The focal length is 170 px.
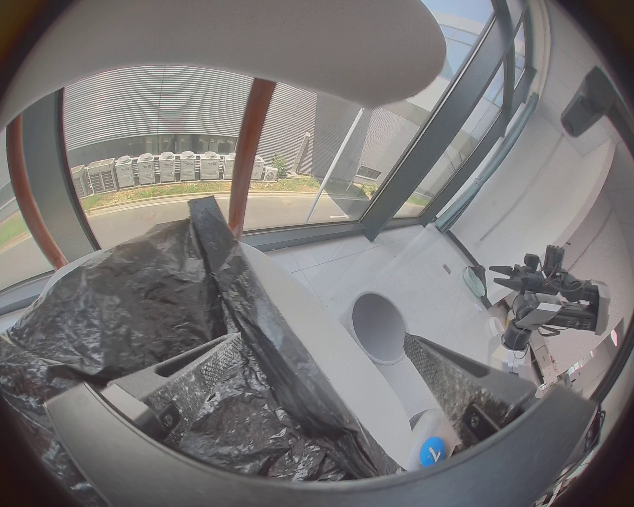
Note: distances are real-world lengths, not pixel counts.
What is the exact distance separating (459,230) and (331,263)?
2585 millimetres

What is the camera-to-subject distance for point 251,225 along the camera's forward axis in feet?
2.252

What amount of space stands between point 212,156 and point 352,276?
2.563 ft

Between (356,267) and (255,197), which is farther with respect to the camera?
(356,267)

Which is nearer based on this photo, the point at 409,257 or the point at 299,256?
the point at 299,256

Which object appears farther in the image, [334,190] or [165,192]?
[334,190]

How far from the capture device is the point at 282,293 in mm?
188

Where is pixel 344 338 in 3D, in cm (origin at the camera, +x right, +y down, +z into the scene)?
(3.0, 9.5, 17.9)

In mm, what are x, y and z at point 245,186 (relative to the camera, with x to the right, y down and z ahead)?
(-103, -96, 226)

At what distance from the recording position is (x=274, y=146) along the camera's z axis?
473mm

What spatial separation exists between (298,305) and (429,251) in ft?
6.013

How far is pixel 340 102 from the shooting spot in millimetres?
448

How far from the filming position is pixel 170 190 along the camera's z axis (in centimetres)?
38.2

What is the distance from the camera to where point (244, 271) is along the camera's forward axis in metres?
0.151

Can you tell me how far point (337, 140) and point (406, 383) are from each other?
1023 mm

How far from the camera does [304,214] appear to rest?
82.2 centimetres

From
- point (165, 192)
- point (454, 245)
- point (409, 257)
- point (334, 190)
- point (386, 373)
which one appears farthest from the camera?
point (454, 245)

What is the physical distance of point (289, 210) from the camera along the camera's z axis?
2.440ft

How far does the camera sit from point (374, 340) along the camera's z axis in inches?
21.84

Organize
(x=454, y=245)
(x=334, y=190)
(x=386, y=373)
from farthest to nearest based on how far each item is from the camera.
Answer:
(x=454, y=245) → (x=334, y=190) → (x=386, y=373)

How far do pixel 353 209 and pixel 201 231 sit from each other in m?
0.974

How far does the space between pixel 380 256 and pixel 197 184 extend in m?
1.070

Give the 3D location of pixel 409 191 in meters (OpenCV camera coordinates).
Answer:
(0.536, -0.363, 0.893)
